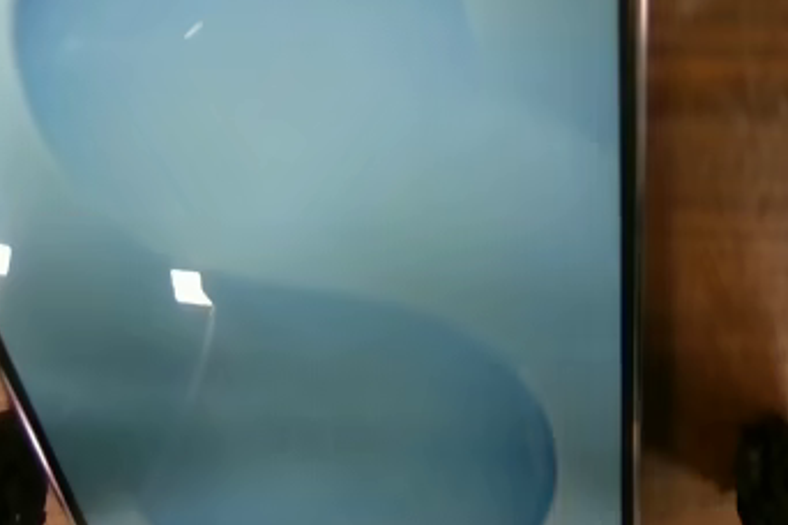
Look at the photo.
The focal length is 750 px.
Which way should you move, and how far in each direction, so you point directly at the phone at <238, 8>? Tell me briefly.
Just 1.5 centimeters to the left and 5.6 centimeters up.
